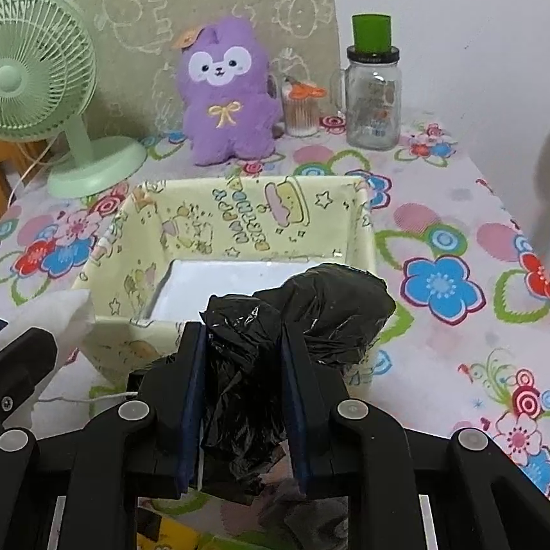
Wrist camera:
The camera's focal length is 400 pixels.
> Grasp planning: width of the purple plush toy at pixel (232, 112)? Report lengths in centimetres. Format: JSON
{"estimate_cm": 12.2}
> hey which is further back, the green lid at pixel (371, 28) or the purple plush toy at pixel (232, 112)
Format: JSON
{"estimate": "purple plush toy"}
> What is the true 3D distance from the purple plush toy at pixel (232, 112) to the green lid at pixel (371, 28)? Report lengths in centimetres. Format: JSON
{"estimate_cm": 21.8}
